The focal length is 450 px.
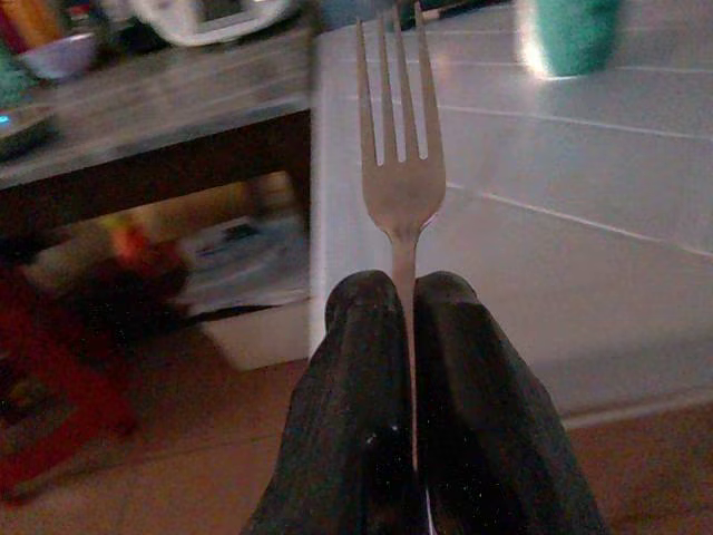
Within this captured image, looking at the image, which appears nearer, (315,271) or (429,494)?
(429,494)

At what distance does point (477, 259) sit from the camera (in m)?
0.215

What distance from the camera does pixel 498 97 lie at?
1.205 ft

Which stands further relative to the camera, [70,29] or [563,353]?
[70,29]

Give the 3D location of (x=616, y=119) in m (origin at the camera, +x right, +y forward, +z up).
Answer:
(0.174, 0.302, 0.094)

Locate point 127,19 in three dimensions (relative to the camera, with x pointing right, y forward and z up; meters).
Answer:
(-0.482, 0.951, 0.508)

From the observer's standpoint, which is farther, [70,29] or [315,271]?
[70,29]

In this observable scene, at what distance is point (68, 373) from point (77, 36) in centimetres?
69.4

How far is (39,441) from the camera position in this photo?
37.82 inches

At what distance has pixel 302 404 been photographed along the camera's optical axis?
2.55 inches

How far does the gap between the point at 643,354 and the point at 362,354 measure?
0.138 meters

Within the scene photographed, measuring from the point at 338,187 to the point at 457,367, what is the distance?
0.818 feet

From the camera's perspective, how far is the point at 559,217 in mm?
229

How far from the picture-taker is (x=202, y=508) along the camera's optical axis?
2.846 ft

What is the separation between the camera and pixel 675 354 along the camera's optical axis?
0.519 feet

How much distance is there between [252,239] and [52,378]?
50.1 cm

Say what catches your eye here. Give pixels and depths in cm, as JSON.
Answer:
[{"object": "silver fork", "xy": [397, 167], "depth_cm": 12.3}]

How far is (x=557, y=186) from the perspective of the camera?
0.251m
